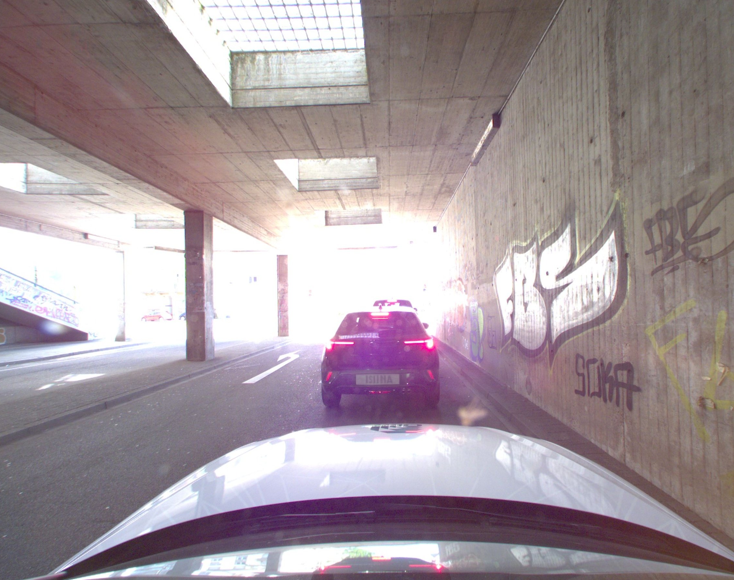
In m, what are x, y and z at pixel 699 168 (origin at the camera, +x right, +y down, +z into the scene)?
(2.20, -0.79, 1.94)

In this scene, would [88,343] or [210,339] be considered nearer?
[210,339]

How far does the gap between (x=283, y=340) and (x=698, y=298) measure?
13.7 meters

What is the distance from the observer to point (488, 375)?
6.05m

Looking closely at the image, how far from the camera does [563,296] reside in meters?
3.54

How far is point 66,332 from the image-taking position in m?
16.4

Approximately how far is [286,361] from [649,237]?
827 centimetres

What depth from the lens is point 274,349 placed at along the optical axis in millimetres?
11631

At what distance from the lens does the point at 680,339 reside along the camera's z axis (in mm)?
2051

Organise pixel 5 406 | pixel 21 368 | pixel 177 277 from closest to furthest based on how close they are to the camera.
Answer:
pixel 5 406
pixel 21 368
pixel 177 277

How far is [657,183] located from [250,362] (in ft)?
29.7

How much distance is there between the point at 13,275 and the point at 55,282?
1.79m

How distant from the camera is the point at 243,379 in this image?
6.95m

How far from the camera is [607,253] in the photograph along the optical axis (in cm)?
280

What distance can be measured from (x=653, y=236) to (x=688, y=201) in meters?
0.35

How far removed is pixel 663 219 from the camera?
2.21m

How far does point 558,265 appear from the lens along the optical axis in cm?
365

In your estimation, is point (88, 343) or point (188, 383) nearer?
point (188, 383)

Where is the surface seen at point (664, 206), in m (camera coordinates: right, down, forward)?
(2.23, -0.62, 2.22)

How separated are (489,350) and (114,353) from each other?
13812mm

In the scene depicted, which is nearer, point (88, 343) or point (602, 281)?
point (602, 281)

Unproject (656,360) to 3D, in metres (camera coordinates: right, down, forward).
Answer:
(2.25, 0.54, 2.24)

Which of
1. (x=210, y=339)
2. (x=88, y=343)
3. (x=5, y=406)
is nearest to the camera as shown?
(x=5, y=406)
